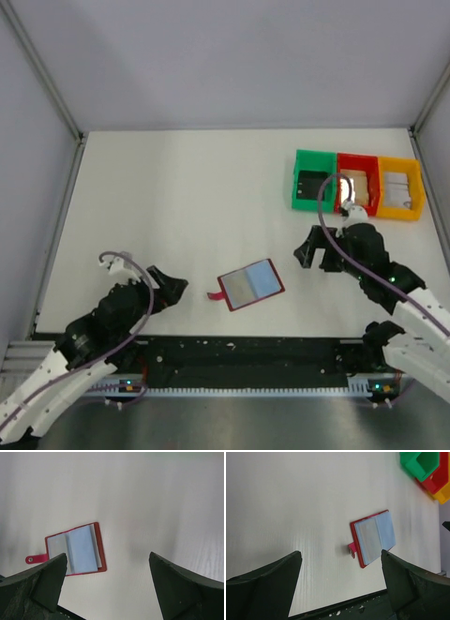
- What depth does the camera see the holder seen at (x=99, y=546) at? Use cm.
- 28.4 centimeters.
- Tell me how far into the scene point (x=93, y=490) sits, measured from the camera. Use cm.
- 29.7 centimeters.
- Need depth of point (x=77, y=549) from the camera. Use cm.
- 30.0 centimeters.
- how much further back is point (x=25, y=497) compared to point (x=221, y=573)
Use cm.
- 19.1 centimeters.
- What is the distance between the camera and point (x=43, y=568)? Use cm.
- 9.6 centimeters.
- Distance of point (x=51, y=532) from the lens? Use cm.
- 34.5 centimeters.
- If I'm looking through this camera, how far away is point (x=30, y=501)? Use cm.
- 38.3 centimeters.
